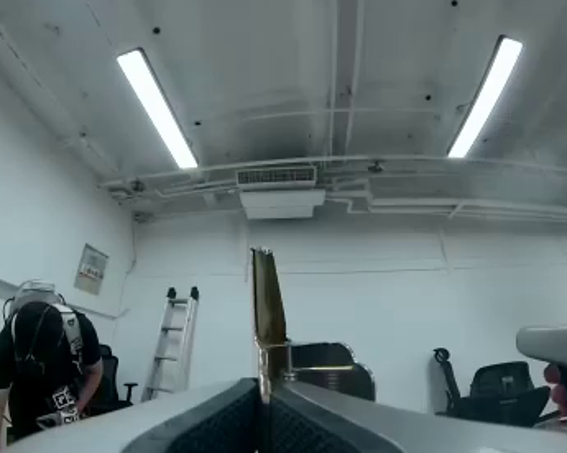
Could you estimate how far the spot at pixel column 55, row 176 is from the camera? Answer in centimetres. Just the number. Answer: 742.1
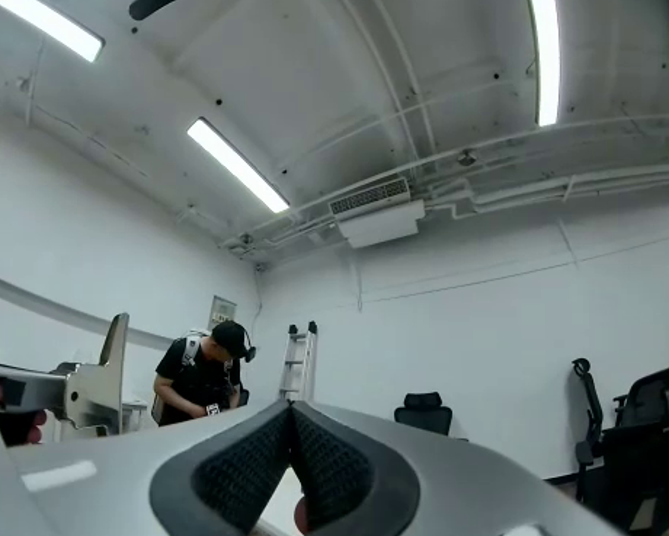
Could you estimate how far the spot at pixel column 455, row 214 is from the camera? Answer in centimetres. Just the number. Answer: 841.9
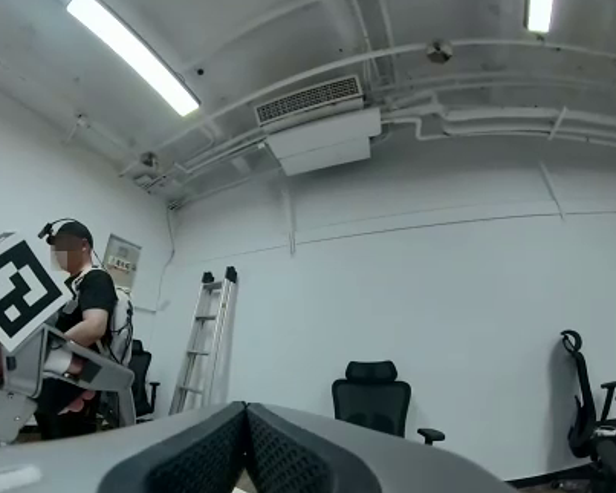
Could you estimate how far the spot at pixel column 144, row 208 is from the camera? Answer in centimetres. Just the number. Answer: 885.7
